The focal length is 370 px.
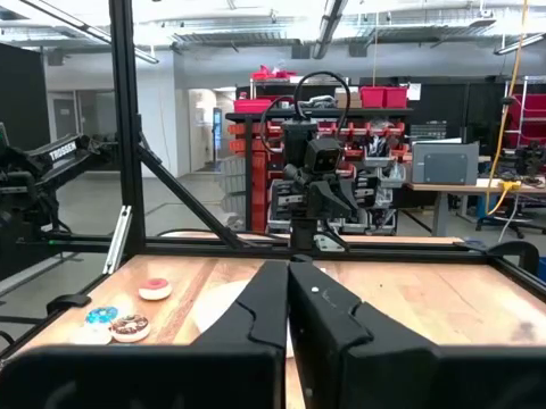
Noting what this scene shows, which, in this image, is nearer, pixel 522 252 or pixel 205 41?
pixel 522 252

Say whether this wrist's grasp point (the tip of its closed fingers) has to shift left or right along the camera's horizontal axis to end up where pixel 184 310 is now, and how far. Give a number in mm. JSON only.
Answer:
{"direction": "left", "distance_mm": 133}

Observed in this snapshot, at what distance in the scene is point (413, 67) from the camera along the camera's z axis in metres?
4.82

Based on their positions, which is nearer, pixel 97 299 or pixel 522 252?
pixel 97 299

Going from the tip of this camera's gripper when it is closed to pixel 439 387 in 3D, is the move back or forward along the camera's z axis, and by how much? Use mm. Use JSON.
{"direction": "back", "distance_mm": 72}

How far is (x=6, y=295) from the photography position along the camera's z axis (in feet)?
7.76

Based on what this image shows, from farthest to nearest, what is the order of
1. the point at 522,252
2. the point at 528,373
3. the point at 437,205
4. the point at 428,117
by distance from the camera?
the point at 428,117
the point at 437,205
the point at 522,252
the point at 528,373

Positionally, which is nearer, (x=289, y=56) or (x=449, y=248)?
(x=449, y=248)

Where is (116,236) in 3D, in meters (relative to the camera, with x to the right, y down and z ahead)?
(-0.311, 0.064, 0.709)

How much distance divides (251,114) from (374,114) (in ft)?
2.74

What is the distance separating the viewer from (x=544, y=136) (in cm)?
356.5

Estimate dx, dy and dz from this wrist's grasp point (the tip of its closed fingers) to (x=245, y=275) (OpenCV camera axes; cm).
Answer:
(-5.5, 10.9, 55.2)

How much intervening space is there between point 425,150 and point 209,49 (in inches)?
148.16

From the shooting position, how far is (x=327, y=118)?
7.368 ft

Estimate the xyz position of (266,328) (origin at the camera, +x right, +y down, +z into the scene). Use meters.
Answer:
(-0.001, 0.021, 0.063)

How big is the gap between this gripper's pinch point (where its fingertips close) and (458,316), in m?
0.51

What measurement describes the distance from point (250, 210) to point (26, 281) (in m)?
1.75

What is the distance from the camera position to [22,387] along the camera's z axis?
34 mm

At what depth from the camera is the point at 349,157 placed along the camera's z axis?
2.23 metres

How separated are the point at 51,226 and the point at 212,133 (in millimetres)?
4362

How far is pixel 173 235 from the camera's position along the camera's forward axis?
0.84 m

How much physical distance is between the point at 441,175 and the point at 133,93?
1946mm

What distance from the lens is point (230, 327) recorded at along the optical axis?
6.3cm

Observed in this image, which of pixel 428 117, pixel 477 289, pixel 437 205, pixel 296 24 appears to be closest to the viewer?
pixel 477 289

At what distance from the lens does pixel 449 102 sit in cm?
392.3

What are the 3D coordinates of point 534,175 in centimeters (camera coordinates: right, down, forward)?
(174.7, -19.5, 256.7)

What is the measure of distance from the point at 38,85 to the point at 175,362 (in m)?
3.42
